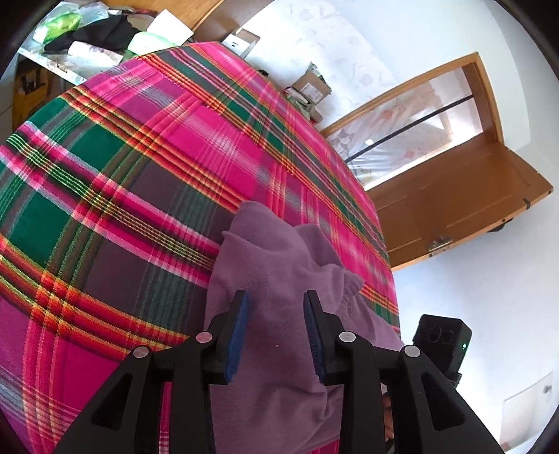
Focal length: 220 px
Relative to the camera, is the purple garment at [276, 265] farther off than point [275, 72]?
No.
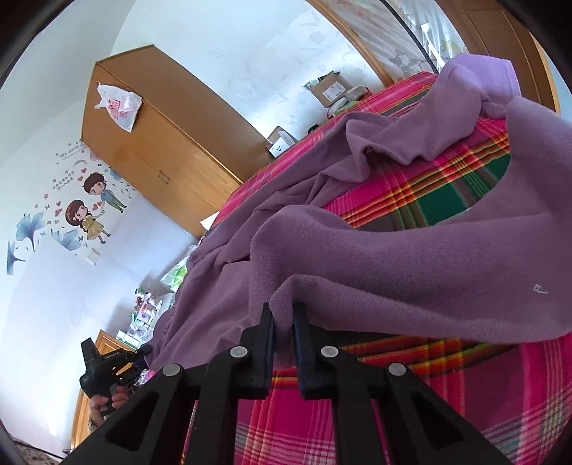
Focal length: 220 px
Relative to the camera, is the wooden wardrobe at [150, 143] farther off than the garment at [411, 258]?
Yes.
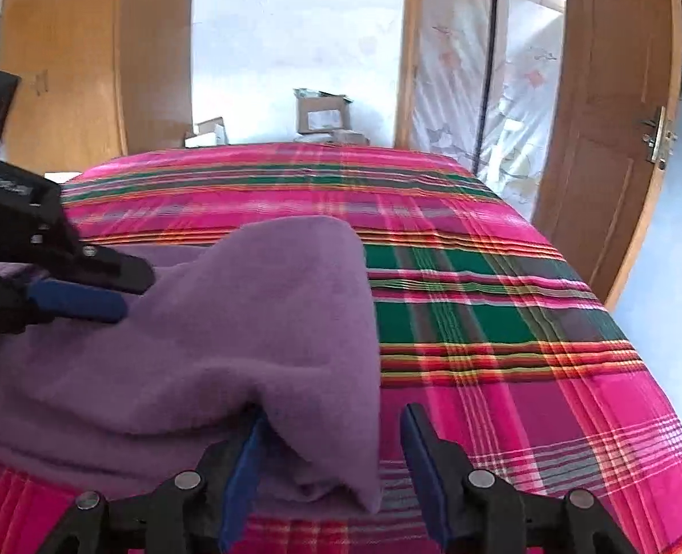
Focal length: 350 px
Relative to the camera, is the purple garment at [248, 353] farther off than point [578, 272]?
No.
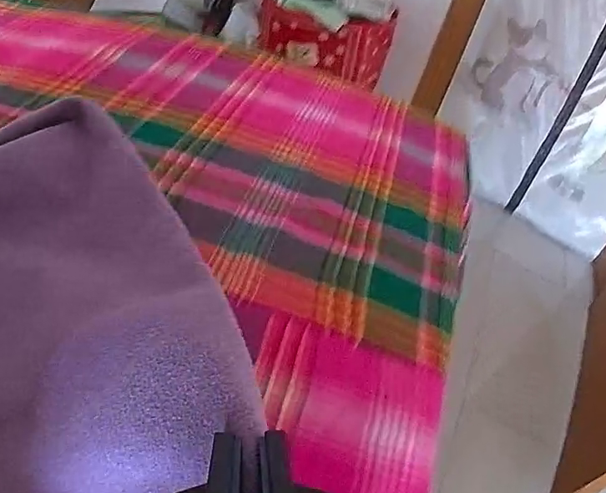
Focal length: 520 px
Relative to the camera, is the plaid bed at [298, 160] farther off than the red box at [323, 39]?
No.
